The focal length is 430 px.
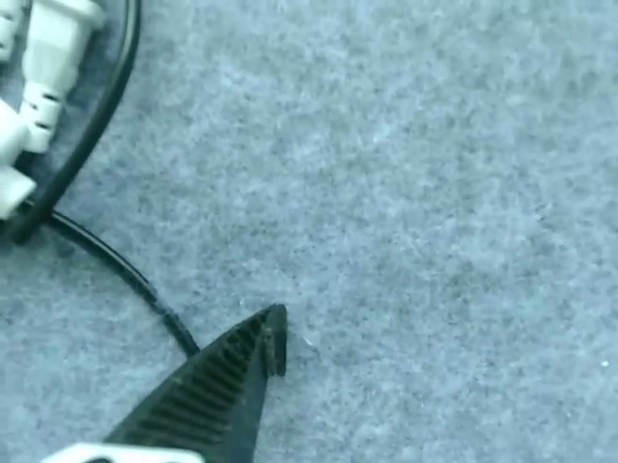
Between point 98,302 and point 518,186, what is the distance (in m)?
0.121

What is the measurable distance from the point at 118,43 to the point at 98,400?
9.6 centimetres

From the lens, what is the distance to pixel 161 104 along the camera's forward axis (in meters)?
0.117

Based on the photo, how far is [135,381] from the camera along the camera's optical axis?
119 mm

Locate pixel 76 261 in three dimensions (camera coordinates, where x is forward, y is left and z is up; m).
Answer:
(0.117, 0.065, -0.008)

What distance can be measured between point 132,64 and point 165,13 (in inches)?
0.73

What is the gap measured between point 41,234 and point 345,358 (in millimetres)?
89

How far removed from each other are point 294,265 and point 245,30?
0.065 metres

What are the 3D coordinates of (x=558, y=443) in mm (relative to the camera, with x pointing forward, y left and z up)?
(126, -69, -61)

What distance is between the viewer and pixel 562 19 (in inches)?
4.86

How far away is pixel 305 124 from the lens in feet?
0.391

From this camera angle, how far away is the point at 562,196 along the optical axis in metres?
0.125

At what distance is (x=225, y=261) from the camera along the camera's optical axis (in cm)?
12.0

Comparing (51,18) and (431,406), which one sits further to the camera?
(431,406)

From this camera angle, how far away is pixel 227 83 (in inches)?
4.62

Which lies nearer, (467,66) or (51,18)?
(51,18)

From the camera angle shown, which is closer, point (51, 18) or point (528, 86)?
point (51, 18)

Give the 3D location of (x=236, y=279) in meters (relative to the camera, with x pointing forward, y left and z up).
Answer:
(0.120, 0.023, -0.013)

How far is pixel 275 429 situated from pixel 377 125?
90 millimetres

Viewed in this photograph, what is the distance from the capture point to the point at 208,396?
0.281 ft

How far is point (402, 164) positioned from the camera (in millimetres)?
122
